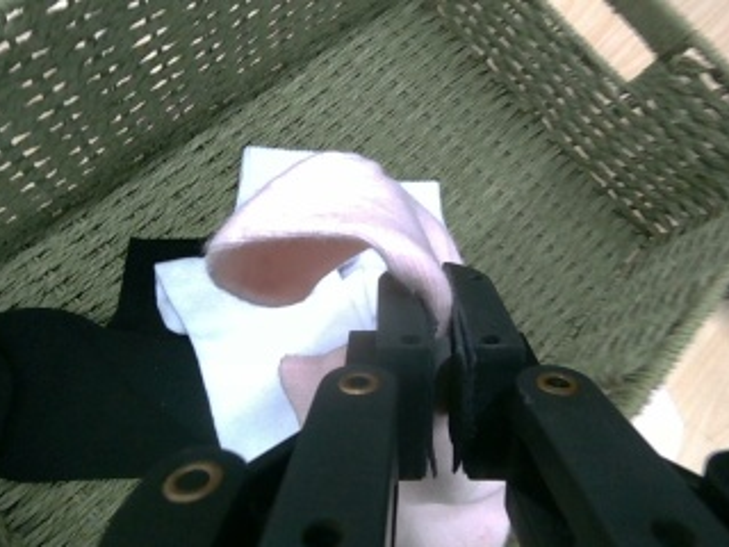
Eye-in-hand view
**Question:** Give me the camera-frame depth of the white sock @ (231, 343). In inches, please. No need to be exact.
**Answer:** It's about 10 inches away.

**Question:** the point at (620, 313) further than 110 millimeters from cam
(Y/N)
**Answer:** Y

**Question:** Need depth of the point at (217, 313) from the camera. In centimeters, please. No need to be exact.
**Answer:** It's about 25 centimeters away.

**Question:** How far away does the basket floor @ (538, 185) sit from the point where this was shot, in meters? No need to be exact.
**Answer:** It's 0.32 meters away.

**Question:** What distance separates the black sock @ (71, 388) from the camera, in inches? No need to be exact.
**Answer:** Its depth is about 9 inches.

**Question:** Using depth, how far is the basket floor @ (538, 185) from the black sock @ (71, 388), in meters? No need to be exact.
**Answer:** Looks like 0.29 meters.

